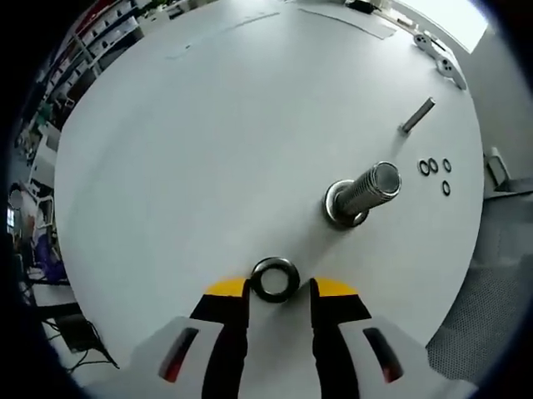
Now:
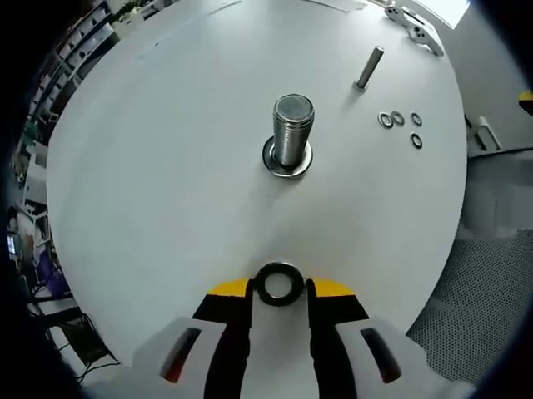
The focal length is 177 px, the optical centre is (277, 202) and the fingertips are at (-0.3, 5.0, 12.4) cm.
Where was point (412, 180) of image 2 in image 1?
[439, 225]
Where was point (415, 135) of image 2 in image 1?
[446, 183]
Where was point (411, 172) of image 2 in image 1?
[439, 218]
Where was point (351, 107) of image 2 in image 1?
[397, 152]
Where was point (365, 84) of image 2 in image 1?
[409, 129]
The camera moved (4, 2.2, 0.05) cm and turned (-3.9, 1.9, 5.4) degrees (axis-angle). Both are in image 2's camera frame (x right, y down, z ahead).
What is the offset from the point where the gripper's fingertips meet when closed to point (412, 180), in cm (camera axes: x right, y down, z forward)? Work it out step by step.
Same point in image 1: (439, 225)
Lens distortion: too large to triangulate
Depth ≈ 13.4 cm
Right of the camera ≈ 13.2 cm
Down from the camera ≈ -2.1 cm
From the fingertips = (right, down, depth) - fingertips = (13.2, -2.1, 13.4) - (-0.3, 5.0, 12.4) = (13.5, -7.1, 1.0) cm
Would the fingertips close on that exact spot? no
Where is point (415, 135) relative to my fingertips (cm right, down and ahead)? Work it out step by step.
Same point in image 1: (446, 183)
Lens distortion: too large to triangulate
Depth ≈ 14.1 cm
Right of the camera ≈ 15.5 cm
Down from the camera ≈ -7.5 cm
From the fingertips = (right, down, depth) - fingertips = (15.5, -7.5, 14.1) - (-0.3, 5.0, 12.4) = (15.8, -12.5, 1.7) cm
Would the fingertips close on that exact spot? no
